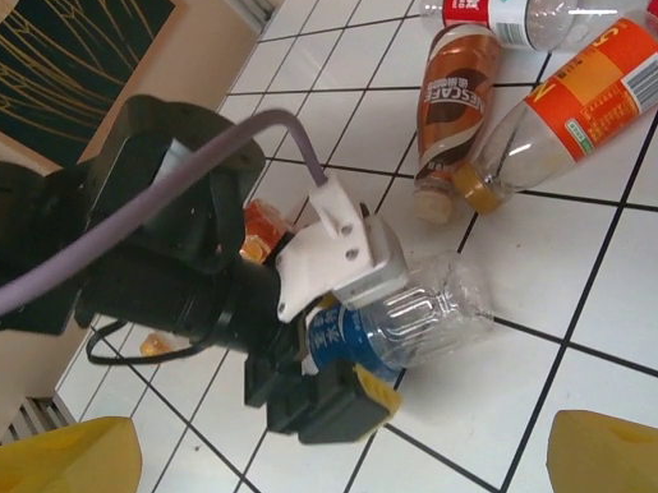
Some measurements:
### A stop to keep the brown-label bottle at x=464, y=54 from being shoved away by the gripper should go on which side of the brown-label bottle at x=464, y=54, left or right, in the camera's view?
Right

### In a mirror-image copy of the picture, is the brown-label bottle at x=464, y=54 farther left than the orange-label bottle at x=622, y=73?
No

